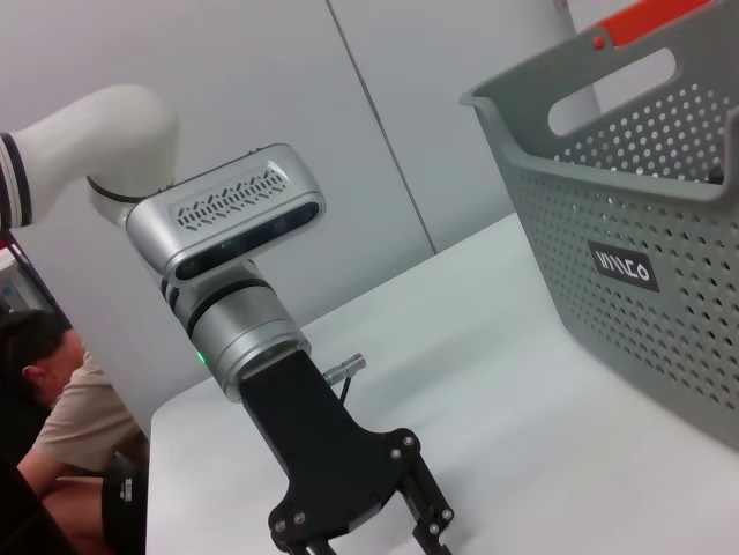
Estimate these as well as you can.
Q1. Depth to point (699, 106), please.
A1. 553 mm

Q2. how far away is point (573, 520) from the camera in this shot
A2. 377 mm

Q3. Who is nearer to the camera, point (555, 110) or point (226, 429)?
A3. point (226, 429)

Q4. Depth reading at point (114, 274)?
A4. 748 mm

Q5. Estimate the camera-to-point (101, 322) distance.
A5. 756 mm

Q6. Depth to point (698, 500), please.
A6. 355 mm

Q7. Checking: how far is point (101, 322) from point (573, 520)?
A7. 557 mm

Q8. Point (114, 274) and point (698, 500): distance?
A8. 601 mm

